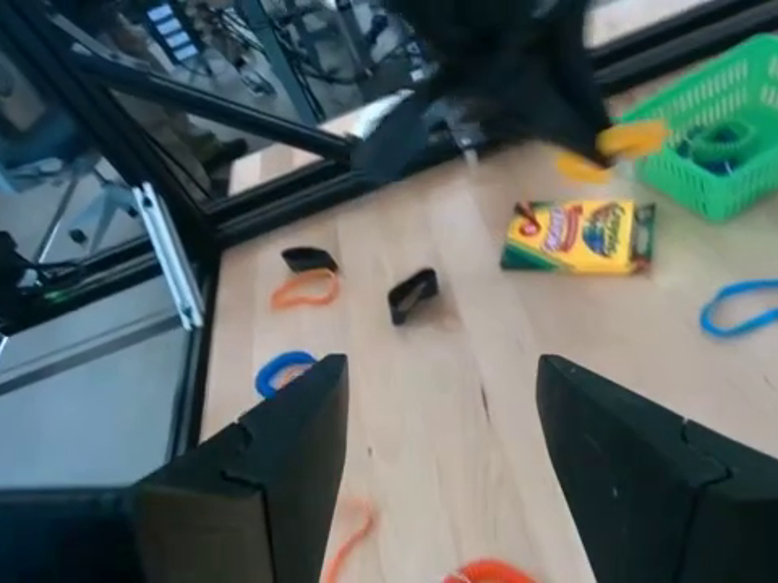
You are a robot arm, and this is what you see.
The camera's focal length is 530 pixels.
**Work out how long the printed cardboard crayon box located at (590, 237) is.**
11.1 cm

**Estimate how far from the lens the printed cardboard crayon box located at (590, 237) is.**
41.4 cm

